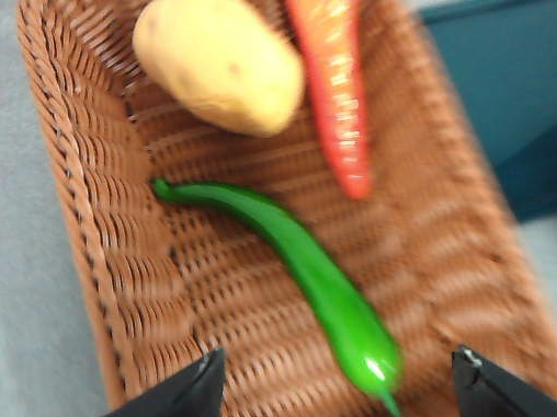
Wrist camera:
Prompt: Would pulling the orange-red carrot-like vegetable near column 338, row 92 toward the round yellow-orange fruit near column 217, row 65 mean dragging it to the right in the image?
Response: no

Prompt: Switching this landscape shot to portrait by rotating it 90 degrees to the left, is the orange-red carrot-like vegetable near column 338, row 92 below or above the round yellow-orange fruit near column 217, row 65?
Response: above

